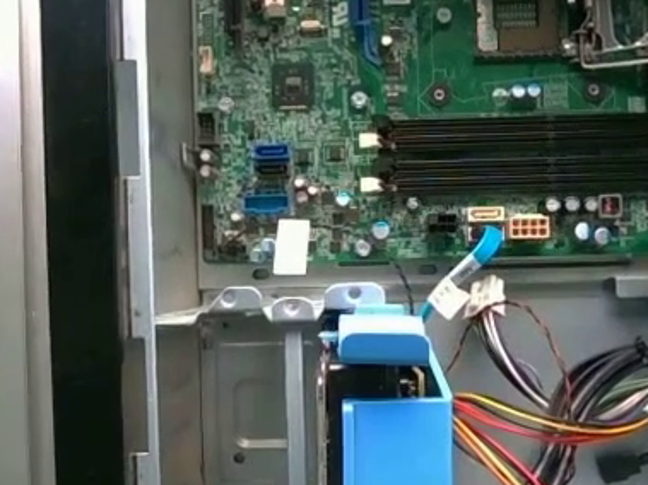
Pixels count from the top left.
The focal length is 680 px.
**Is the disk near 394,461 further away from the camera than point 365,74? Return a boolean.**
false

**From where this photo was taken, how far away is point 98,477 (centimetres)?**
17.6 centimetres, roughly.

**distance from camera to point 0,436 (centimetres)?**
Around 35.7 centimetres.

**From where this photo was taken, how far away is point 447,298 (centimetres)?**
Approximately 27.8 centimetres.

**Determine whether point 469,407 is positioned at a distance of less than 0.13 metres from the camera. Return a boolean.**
false

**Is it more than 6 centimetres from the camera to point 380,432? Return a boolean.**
true

